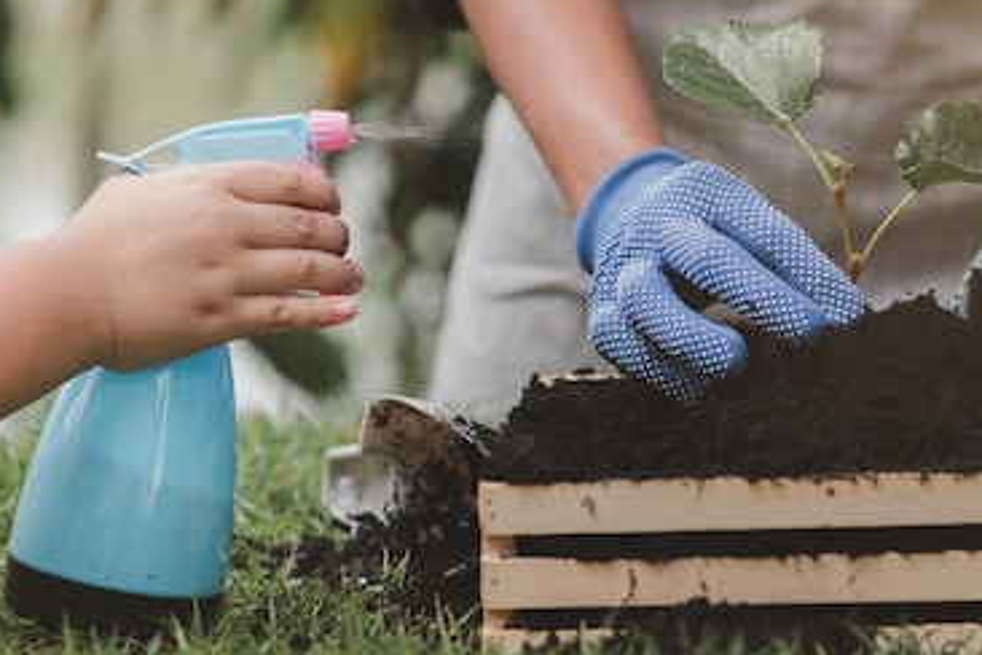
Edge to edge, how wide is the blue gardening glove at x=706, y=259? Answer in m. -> Approx. 0.11 m.
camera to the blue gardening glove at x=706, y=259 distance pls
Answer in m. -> Approx. 1.32 m.
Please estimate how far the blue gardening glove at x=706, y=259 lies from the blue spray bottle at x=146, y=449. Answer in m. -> Approx. 0.28 m.
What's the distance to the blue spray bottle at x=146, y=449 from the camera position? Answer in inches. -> Approx. 50 in.
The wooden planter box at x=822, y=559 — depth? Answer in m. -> Approx. 1.24 m.
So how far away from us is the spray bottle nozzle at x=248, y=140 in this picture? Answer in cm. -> Approx. 130 cm.
